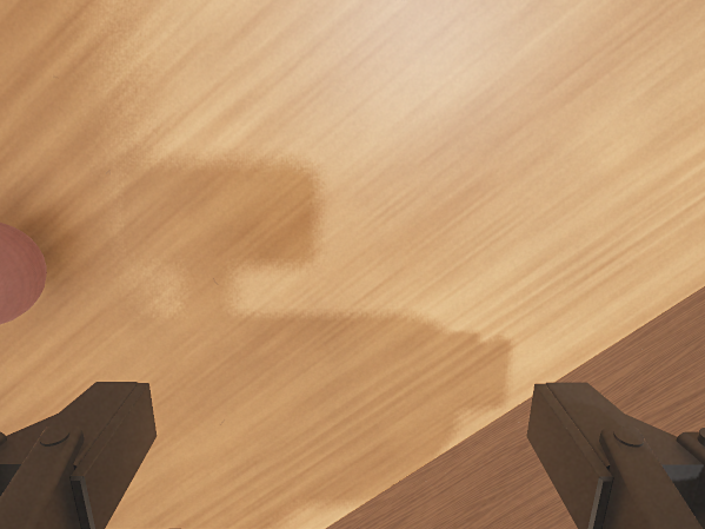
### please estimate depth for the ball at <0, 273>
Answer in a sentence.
The ball at <0, 273> sits about 120 mm away.

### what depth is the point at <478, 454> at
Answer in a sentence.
I'd estimate 1151 mm.

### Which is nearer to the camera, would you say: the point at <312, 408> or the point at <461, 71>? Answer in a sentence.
That would be the point at <461, 71>.

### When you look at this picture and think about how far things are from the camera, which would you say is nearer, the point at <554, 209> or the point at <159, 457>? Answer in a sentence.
The point at <554, 209> is closer to the camera.

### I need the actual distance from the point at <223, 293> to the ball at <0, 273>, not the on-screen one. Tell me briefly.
~59 mm

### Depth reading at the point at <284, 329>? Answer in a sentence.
That's 155 mm.

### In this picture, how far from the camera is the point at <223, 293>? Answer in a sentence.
The point at <223, 293> sits about 150 mm away.

